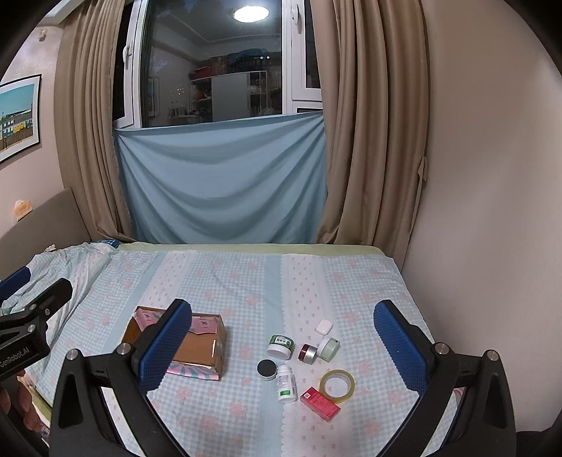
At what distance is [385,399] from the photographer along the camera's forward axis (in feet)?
1.253

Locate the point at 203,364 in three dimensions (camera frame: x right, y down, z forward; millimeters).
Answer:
(-179, 287, 417)

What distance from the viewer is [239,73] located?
81.1 cm

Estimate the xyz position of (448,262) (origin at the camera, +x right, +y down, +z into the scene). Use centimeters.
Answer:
(61.4, 8.7, 62.7)

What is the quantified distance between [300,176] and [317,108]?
1.117 feet

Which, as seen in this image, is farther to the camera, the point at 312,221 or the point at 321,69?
the point at 312,221

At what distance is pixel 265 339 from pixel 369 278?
44.3 centimetres

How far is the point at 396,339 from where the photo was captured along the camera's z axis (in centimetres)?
8.1

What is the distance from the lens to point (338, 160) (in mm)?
811

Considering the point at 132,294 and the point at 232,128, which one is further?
the point at 232,128

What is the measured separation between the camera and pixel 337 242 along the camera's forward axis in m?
0.982

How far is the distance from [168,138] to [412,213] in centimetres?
121.7

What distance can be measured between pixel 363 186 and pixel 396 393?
0.775m

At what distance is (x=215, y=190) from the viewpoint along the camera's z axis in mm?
1029

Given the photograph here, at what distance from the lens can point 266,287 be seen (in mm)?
742

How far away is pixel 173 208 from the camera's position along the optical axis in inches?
42.47
